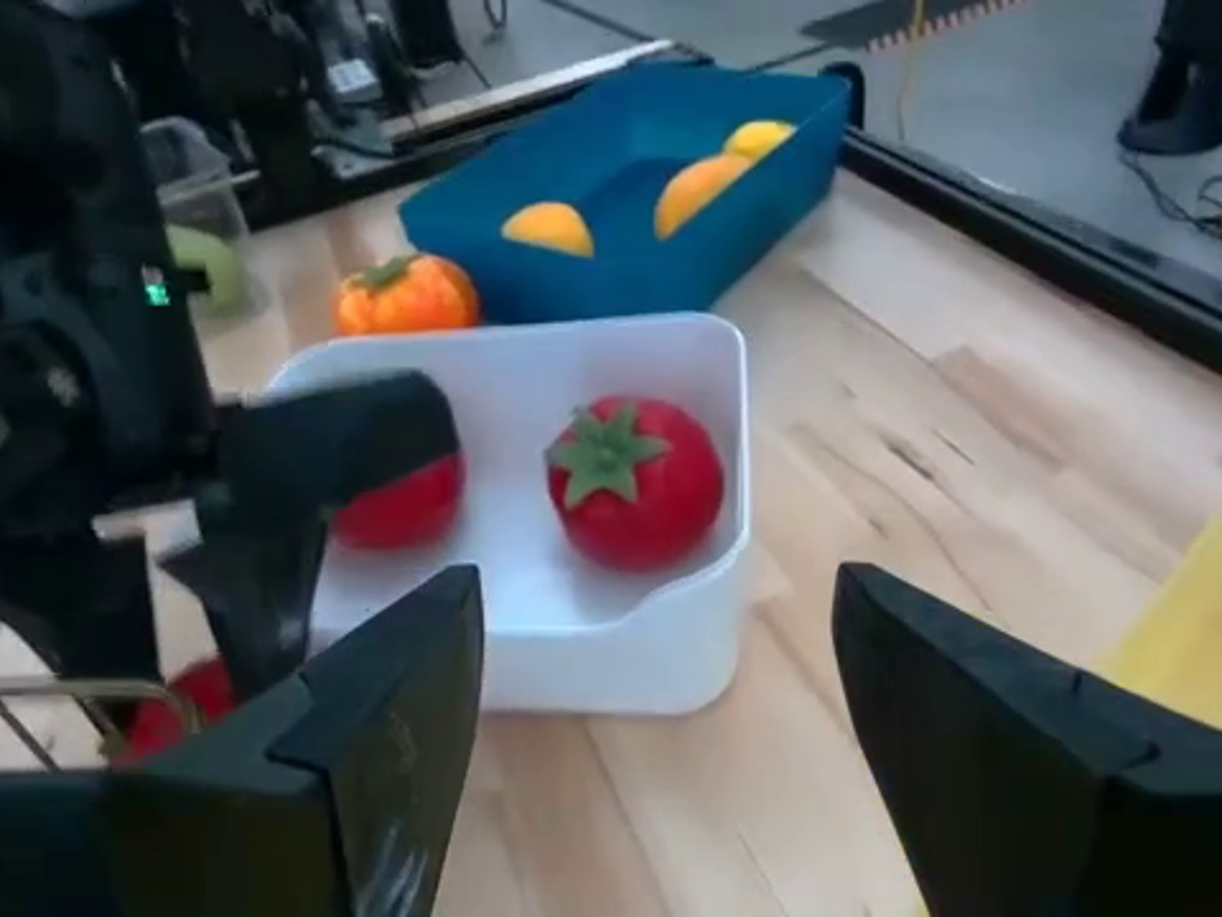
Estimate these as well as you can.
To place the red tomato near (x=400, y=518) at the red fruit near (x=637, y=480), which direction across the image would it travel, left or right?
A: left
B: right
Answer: B
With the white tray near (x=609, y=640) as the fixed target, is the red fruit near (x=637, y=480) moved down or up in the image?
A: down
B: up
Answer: A
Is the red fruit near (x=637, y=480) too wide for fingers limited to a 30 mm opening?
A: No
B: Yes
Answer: B
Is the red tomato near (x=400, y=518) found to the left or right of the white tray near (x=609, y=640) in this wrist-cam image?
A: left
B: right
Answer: A
